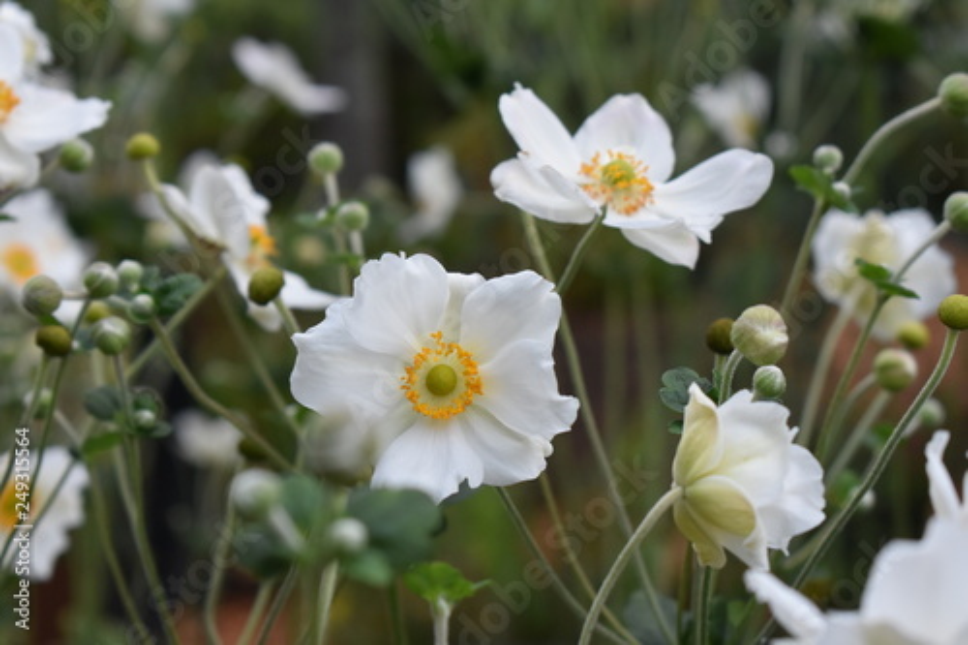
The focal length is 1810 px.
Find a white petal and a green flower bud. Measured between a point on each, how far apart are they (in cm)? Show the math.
White petal: at (428, 460), depth ≈ 43.1 cm
Green flower bud: at (759, 336), depth ≈ 41.8 cm
Difference across the image ≈ 8.2 cm
Depth difference = 43.1 - 41.8 = 1.3 cm
Distance = √(difference across the image² + depth difference²) = √(8.2² + 1.3²) = 8.3 cm
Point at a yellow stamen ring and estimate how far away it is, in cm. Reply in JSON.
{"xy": [442, 378], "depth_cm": 43.8}
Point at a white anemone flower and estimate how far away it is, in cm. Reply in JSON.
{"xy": [440, 374], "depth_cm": 43.8}
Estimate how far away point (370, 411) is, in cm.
43.2
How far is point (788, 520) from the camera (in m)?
0.41
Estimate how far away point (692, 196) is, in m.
0.50
